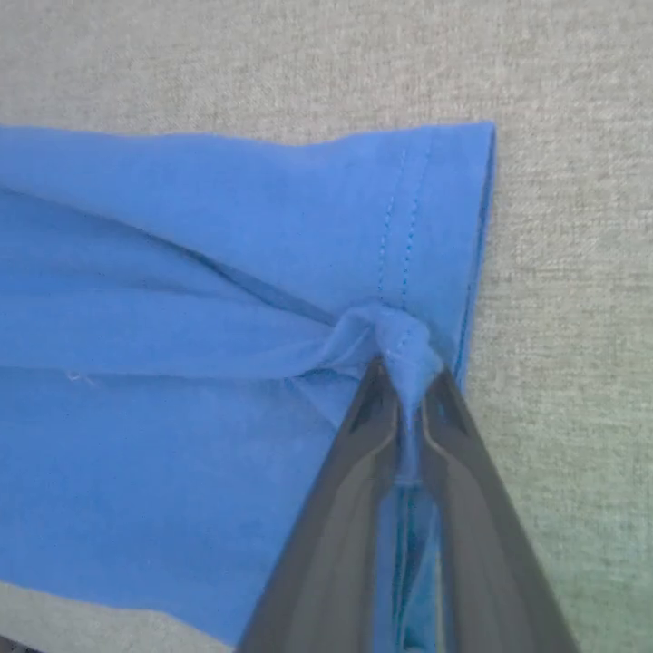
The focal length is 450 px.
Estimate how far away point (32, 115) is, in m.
0.139
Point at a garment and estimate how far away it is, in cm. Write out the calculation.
Location: (112, 305)
Opposite edges: (146, 607), (152, 137)
Size in pixels = √((152 - 146)² + (607 - 137)²) = 470 px
Physical size ≈ 13.3 cm
Depth = focal length × physical size / size in pixels = 450 × 13.3 / 470 = 12.7 cm
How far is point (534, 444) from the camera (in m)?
0.092
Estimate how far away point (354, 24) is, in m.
0.110
